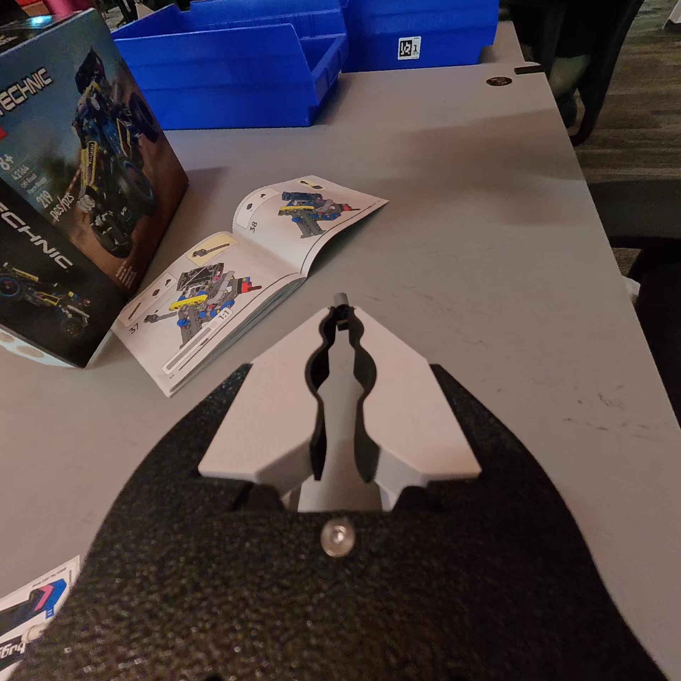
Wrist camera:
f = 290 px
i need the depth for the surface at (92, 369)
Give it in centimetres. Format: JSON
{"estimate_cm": 21.4}

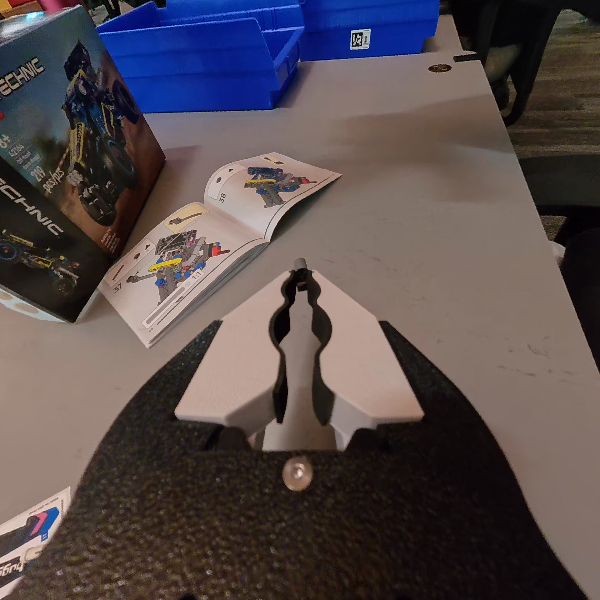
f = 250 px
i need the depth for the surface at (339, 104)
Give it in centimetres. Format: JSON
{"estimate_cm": 38.7}

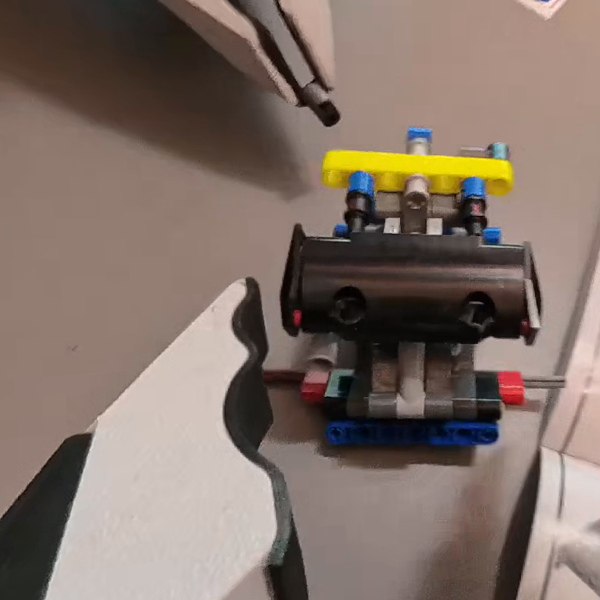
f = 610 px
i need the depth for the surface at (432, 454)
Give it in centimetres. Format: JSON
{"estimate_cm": 20.0}

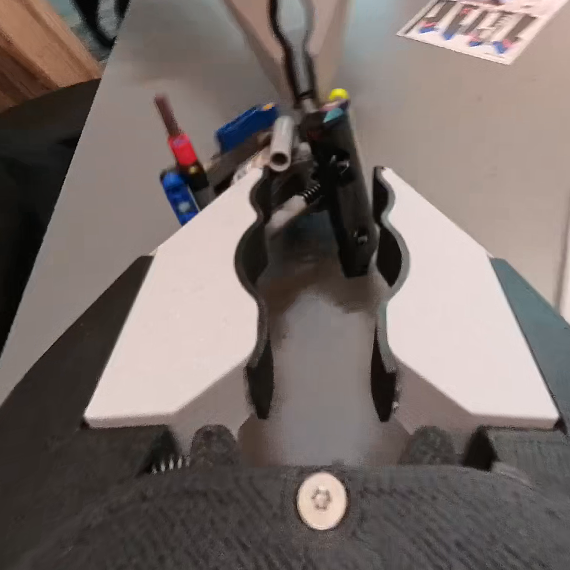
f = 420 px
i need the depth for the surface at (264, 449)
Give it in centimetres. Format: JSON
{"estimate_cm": 17.8}

